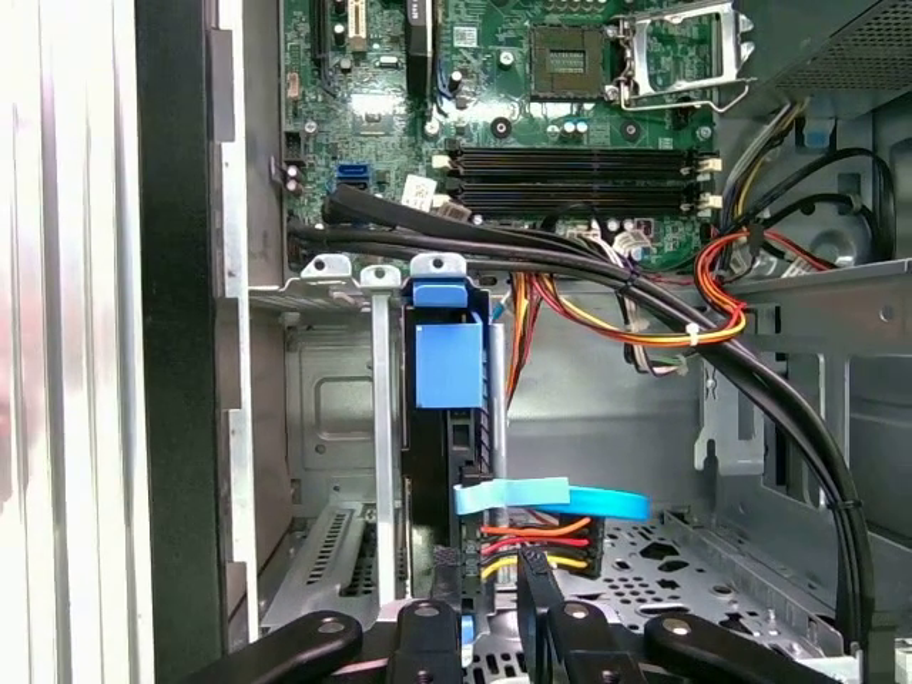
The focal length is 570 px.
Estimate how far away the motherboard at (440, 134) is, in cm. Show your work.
True size ≈ 24.3 cm
Edges: (284, 134), (713, 134)
Size in pixels = 713 - 284 = 429 px
Distance = focal length × true size / size in pixels = 570 × 24.3 / 429 = 32.3 cm
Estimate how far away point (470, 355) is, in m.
0.177
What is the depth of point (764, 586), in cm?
23.6
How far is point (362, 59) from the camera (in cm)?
31.0
